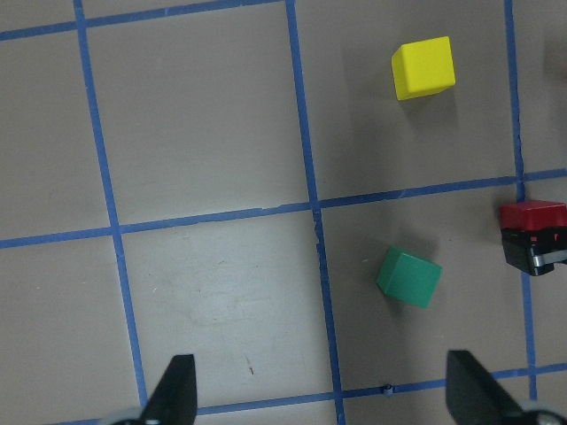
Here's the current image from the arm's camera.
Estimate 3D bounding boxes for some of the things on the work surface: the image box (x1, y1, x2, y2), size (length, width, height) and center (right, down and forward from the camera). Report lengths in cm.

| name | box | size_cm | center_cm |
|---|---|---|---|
| yellow cube | [392, 36, 455, 100] | [5.5, 5.4, 4.8] | [14.8, -15.2, 44.4] |
| green cube | [377, 246, 442, 308] | [5.8, 5.1, 4.3] | [14.0, 7.1, 47.0] |

